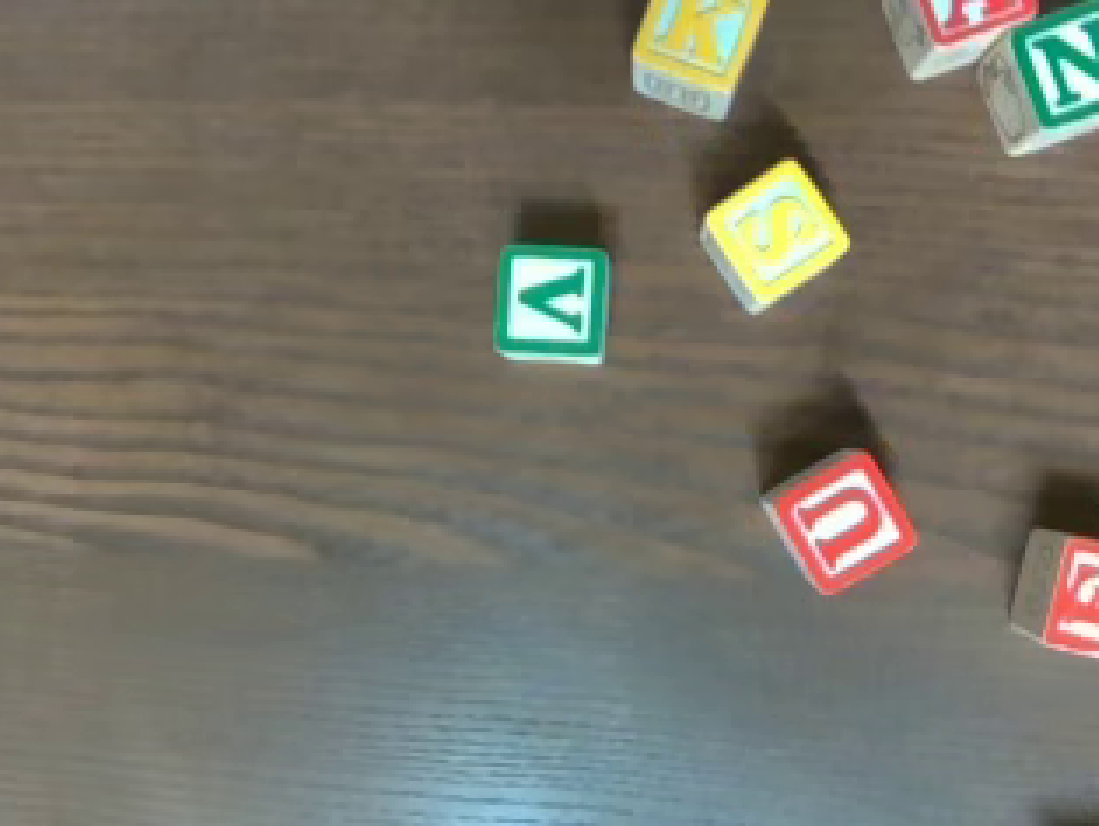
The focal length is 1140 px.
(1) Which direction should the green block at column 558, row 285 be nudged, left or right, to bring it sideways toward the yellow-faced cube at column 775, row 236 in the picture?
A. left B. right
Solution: B
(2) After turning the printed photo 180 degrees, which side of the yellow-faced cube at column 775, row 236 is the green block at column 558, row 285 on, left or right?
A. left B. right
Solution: B
